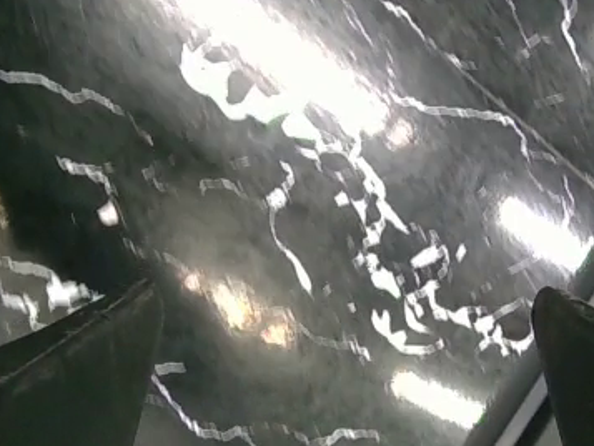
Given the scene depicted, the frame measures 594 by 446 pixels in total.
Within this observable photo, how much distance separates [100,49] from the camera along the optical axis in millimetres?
205

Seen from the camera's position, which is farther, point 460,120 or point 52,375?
point 460,120

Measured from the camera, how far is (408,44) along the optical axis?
23.6 cm

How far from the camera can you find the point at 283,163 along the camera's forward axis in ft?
0.77

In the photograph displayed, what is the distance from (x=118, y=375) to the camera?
128 millimetres

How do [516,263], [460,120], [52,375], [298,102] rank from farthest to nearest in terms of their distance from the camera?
[516,263] > [460,120] > [298,102] > [52,375]

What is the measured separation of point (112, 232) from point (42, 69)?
2.20 inches

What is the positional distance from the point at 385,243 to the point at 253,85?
0.08 meters

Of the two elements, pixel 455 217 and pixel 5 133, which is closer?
pixel 5 133

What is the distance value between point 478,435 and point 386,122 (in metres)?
0.16

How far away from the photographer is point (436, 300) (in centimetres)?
27.5

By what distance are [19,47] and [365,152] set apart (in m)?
0.12

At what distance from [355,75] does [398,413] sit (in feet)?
0.49

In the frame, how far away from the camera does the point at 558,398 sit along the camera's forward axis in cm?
13.3

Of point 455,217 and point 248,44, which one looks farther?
point 455,217

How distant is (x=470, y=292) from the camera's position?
0.28 m

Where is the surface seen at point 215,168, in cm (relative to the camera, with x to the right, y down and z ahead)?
(-2.8, -1.9, 22.7)

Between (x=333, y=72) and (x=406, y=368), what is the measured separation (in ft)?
0.43

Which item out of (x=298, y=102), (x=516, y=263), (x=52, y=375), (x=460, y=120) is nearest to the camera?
(x=52, y=375)

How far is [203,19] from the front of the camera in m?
0.21

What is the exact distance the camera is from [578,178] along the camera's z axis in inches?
11.06

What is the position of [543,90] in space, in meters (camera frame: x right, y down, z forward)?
(0.102, -0.055, 0.261)

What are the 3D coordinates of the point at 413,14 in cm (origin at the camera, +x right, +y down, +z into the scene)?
(4.3, -7.6, 23.3)
